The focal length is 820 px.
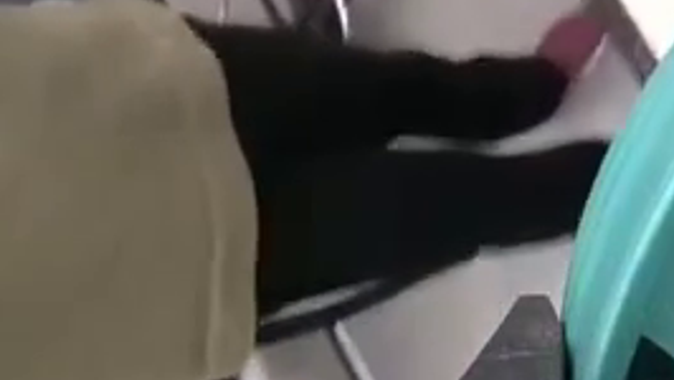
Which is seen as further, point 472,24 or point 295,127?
point 472,24

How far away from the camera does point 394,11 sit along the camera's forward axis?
5.978 feet

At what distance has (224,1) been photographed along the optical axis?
83.53 inches

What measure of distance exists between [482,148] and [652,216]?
1.34 m

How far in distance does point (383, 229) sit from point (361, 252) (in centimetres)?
4.2

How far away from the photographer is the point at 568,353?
3.32 inches

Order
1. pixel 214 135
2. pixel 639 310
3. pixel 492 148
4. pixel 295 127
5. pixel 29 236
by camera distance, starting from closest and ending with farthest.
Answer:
1. pixel 639 310
2. pixel 29 236
3. pixel 214 135
4. pixel 295 127
5. pixel 492 148

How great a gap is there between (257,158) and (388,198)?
15.8cm

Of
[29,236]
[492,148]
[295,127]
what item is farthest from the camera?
[492,148]

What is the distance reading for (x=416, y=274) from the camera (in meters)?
1.00

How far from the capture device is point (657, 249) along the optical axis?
0.246 feet

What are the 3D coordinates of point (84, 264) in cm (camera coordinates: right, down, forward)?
(-19.1, 5.8, 68.1)

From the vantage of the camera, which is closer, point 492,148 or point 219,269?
point 219,269

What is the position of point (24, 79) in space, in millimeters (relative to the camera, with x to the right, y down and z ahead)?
(-235, -85, 681)

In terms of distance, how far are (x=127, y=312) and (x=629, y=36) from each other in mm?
453

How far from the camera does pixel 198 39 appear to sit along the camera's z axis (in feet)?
2.63

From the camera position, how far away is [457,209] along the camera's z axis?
1.02m

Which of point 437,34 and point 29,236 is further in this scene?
point 437,34

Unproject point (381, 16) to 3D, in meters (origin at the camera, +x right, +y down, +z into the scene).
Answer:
(0.105, -0.389, 1.853)

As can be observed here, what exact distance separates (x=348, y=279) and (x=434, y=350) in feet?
3.62

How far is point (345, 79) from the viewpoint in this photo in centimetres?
103.7

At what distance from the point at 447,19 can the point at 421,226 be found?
84.8 cm

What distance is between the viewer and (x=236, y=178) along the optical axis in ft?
2.56
